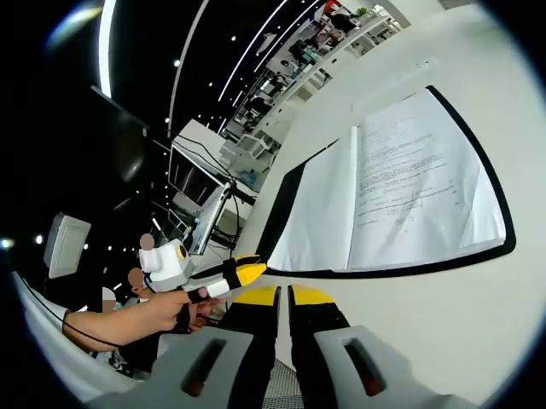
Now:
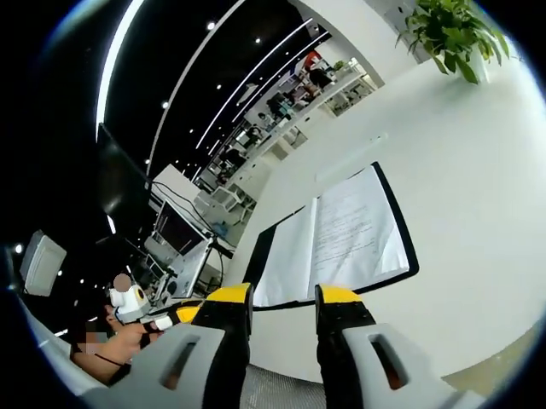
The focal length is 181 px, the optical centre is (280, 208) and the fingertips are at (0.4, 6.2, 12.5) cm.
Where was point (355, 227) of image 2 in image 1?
[420, 161]
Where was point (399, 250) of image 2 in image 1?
[494, 204]
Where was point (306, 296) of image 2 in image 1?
[345, 265]
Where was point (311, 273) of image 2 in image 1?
[355, 230]
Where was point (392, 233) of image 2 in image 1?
[480, 176]
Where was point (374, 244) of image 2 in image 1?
[456, 190]
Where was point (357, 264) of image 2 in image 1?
[430, 220]
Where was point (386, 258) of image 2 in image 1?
[478, 217]
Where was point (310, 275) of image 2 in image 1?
[354, 233]
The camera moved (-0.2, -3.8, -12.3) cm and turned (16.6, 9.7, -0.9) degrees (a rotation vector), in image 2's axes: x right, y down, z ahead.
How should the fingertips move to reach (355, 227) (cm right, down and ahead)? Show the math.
Match in image 1: (420, 161)
Lens distortion: too large to triangulate
Depth: about 32.8 cm
Right of the camera: about 14.5 cm
Down from the camera: about 3.6 cm
From the fingertips = (right, down, depth) - fingertips = (14.5, 3.6, 32.8) - (0.4, 6.2, 12.5) = (14.1, -2.6, 20.3) cm
Would closing now pinch that exact spot? no
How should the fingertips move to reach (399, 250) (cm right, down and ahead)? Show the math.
Match in image 1: (494, 204)
Lens distortion: too large to triangulate
Depth: about 21.9 cm
Right of the camera: about 17.5 cm
Down from the camera: about 6.1 cm
From the fingertips = (right, down, depth) - fingertips = (17.5, 6.1, 21.9) - (0.4, 6.2, 12.5) = (17.1, -0.1, 9.4) cm
Would closing now pinch that exact spot? no
